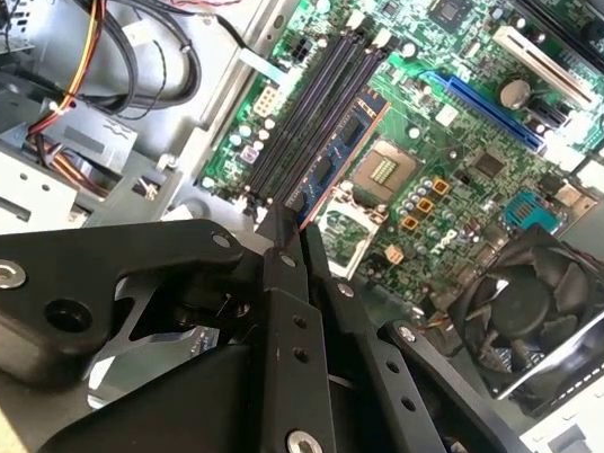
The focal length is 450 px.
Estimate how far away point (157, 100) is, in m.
0.326
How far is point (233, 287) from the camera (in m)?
0.111
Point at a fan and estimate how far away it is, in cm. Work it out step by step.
Location: (524, 320)
Edge pixels: (473, 358), (596, 273)
Span in pixels = √((596 - 473)² + (358 - 273)²) = 150 px
Physical span ≈ 9.2 cm
Depth = focal length × physical span / span in pixels = 450 × 9.2 / 150 = 27.6 cm
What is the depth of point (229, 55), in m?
0.317
